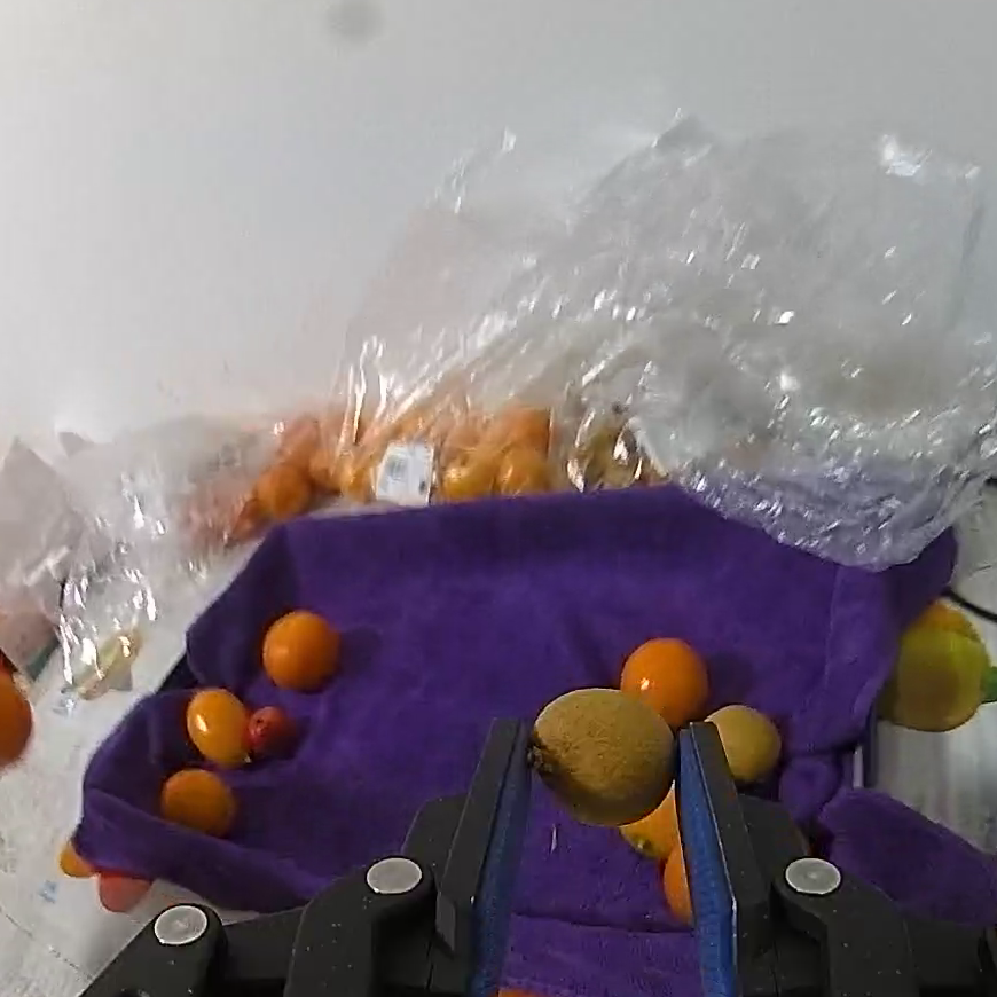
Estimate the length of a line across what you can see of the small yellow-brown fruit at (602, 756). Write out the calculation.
Physical size ≈ 2.4 cm
Endpoints: (602, 689), (602, 825)
Size in the image = 825 − 689 = 136 px
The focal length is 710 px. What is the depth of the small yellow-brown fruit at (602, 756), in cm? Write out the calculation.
Distance from the camera = focal length × physical size ÷ size in the image = 710 × 2.4 ÷ 136 = 12.5 cm
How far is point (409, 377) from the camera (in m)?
0.447
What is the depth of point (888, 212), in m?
0.220
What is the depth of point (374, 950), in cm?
6.5
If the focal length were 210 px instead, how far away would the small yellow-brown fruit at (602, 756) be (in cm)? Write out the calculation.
Distance from the camera = focal length × physical size ÷ size in the image = 210 × 2.4 ÷ 136 = 3.7 cm
